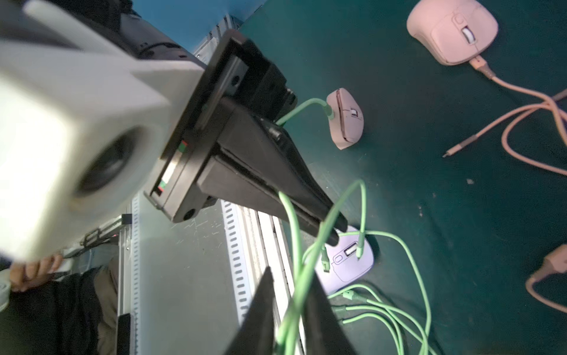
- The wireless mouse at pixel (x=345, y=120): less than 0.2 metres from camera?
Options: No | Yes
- No
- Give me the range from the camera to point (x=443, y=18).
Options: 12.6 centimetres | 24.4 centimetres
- 24.4 centimetres
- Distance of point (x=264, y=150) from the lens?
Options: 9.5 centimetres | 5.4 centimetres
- 9.5 centimetres
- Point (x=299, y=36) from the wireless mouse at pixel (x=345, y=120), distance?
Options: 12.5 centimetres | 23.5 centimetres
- 23.5 centimetres
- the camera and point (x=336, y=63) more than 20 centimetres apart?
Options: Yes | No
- Yes
